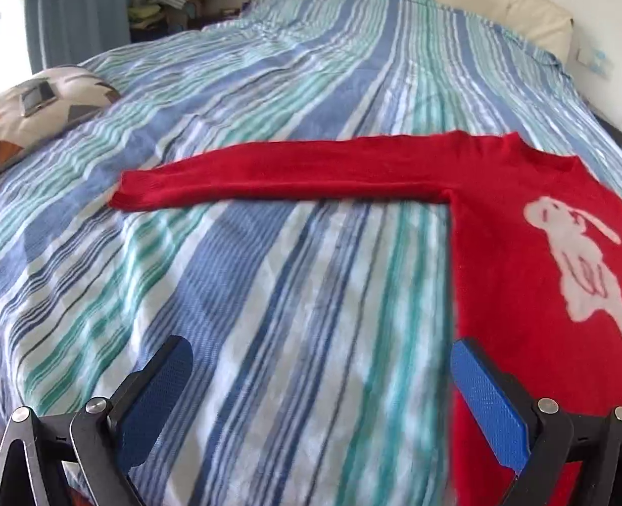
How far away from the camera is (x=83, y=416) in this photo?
5.7cm

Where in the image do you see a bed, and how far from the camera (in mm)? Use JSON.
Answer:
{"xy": [273, 227], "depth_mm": 236}

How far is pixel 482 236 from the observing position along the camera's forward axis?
0.245m

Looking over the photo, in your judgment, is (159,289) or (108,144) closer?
(159,289)

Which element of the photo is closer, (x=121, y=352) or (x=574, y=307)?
(x=121, y=352)

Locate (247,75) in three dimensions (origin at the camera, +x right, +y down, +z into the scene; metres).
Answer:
(-0.116, -0.319, 0.491)

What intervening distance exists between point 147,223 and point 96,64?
2.424 feet

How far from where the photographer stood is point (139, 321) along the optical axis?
0.176 m

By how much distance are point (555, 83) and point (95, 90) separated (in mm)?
1617

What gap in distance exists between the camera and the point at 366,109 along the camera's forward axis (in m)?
0.417

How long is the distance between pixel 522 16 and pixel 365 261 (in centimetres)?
170.2

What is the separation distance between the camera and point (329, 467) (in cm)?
13.1

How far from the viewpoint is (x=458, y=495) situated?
11.7 cm

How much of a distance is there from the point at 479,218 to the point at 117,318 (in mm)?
305

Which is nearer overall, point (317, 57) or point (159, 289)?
point (159, 289)

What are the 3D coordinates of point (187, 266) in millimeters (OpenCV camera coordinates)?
(-87, 10, 207)

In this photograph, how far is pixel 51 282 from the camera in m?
0.183

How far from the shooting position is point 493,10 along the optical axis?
981 mm
